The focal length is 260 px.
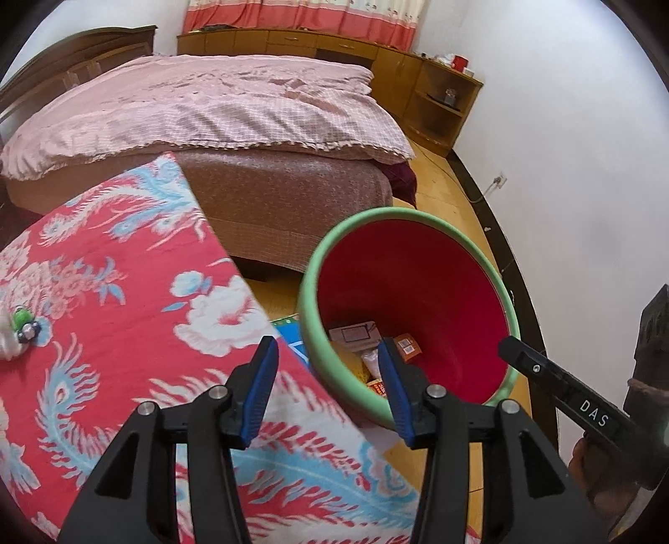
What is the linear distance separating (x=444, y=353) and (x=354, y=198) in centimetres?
36.8

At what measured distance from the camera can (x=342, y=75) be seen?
1001 mm

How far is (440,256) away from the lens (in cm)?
31.6

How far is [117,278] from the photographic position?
154 mm

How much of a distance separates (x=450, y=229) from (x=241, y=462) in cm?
31.3

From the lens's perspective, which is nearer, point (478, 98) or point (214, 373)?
point (214, 373)

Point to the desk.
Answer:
(125, 301)

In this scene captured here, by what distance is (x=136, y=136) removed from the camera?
0.448 m

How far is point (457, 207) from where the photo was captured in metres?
1.443

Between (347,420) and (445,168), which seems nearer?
(347,420)

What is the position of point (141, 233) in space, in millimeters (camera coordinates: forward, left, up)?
(185, 172, 40)

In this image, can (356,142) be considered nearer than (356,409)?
No

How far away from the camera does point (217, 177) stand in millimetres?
502

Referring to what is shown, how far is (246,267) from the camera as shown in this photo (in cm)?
75.8

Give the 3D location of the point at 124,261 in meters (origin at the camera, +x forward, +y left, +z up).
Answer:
(0.164, 0.174, 0.013)

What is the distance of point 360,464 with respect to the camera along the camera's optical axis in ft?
0.389

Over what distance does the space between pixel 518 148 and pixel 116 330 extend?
1.703 metres

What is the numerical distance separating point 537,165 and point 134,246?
152.8 cm
